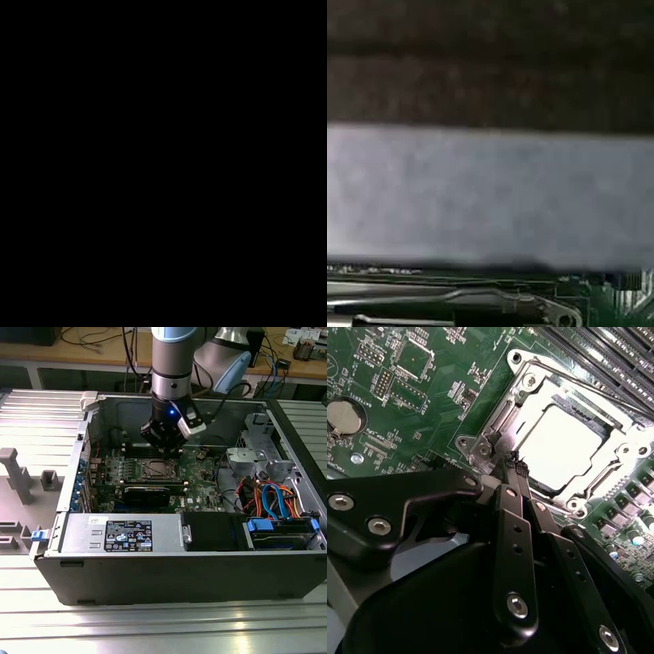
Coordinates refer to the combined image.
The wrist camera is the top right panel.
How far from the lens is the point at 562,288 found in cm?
18.3

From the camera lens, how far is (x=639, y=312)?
18.6 centimetres

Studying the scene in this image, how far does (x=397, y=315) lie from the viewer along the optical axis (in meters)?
0.176

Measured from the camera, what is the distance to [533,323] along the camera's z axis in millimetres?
181

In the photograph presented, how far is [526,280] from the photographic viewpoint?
0.179 meters

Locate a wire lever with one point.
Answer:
(419,294)

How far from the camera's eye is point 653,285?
0.609 ft

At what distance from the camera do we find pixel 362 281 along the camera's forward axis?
0.571 feet

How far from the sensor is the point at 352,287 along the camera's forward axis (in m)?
0.174
